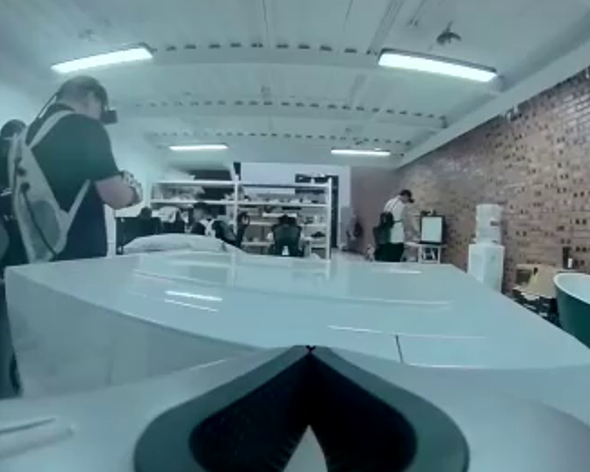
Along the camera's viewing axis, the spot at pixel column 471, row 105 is 320 cm out.
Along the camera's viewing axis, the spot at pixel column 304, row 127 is 443 cm out.
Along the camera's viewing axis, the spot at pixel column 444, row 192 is 409 cm out.
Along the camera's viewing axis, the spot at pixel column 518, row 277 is 212 cm out.
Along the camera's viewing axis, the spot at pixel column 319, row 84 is 327 cm out.
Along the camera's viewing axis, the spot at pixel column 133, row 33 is 219 cm out.
